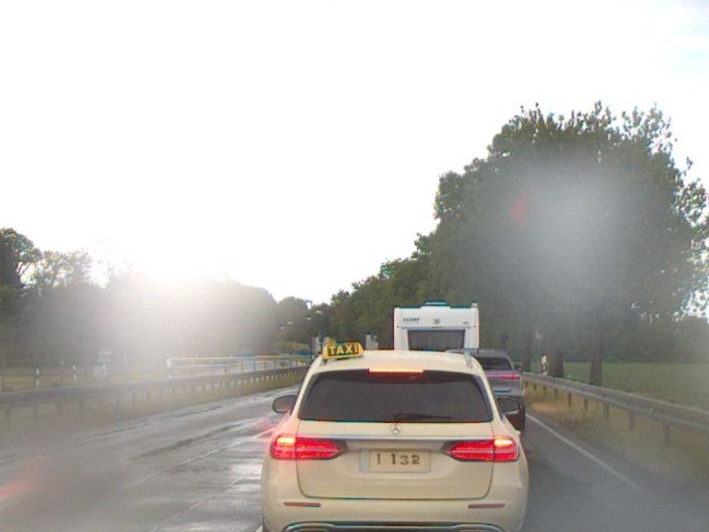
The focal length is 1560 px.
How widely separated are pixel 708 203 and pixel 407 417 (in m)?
52.4

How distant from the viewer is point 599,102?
63668 millimetres

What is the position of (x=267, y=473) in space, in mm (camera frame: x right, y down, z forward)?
(-566, 1285, 10147)

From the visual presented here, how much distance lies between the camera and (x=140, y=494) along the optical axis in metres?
16.7

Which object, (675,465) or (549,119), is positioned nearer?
(675,465)

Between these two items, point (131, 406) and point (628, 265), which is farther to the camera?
point (628, 265)

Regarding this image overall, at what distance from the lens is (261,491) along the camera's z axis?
388 inches

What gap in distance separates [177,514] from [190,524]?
68cm

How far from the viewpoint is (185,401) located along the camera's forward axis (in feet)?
148

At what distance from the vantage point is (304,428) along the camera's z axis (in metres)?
9.99

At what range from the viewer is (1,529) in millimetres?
13380

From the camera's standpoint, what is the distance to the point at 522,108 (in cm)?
6264

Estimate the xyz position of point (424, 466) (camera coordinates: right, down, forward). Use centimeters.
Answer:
(44, 122, 986)

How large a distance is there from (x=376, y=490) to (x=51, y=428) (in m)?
20.9

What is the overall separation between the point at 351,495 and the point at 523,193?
174 feet

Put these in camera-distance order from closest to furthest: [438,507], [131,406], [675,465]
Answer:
[438,507], [675,465], [131,406]

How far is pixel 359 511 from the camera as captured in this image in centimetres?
978

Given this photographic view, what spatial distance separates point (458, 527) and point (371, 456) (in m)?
0.71

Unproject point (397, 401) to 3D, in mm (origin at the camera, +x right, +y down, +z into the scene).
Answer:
(276, 824, 9906)

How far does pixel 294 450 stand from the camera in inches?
393

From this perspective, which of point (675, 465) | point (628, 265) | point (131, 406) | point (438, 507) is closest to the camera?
point (438, 507)

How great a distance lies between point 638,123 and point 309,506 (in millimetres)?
56194
